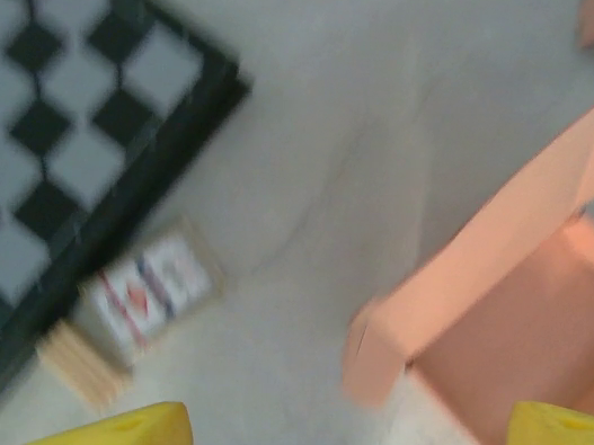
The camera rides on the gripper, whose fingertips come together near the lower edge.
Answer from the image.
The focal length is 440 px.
my fingertips and the chessboard seen at [109, 94]: how far apart? (in inches) No need to be exact.
=> 12 in
How far does the hand need to go straight ahead to be even with the paper box seen at [533, 309]? (in inches) No need to be exact.
=> 8 in
can u tell if the paper box seen at [533, 309] is left or right of gripper
=> right
